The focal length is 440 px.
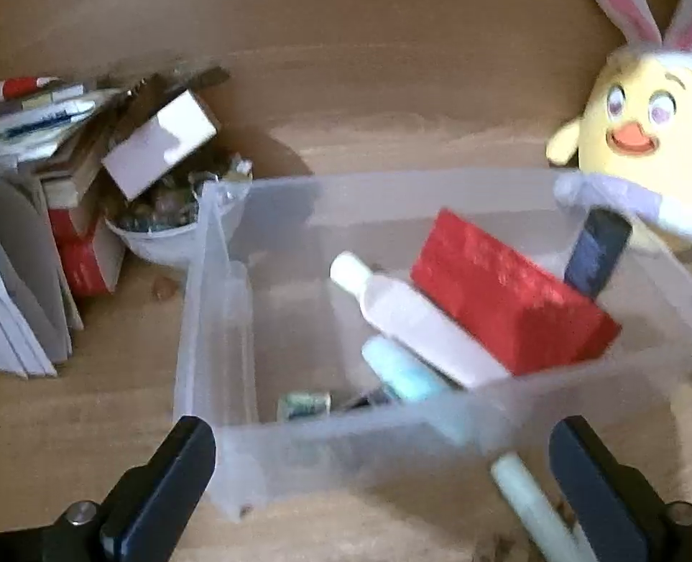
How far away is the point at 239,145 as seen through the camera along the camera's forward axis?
1.104ft

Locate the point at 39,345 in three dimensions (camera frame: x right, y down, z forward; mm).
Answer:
(-182, 35, 213)

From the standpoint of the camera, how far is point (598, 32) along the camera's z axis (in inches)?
12.33

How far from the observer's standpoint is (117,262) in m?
0.289

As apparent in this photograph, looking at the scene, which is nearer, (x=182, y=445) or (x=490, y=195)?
(x=182, y=445)

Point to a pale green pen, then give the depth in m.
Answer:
[555,547], 0.150 m

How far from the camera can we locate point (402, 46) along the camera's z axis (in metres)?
0.310

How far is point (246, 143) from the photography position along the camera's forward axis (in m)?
0.337

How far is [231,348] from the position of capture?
0.224 meters

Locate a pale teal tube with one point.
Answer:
[411,389]

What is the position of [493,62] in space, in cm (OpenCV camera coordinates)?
(12.1, -18.8, 32.8)

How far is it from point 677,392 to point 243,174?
1.067 feet

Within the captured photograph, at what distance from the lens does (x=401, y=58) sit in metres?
0.316

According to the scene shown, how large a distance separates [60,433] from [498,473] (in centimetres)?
23.7

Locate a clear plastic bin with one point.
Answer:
[211,339]

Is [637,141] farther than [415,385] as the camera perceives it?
Yes

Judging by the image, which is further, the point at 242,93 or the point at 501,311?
the point at 242,93

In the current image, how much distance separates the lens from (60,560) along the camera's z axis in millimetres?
53

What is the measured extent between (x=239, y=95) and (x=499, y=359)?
0.262m

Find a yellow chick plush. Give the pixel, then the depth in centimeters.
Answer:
[662,152], 25.4 centimeters

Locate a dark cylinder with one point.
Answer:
(598,253)

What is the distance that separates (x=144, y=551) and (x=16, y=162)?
0.640ft

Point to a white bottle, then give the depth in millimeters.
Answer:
[418, 325], 247 millimeters
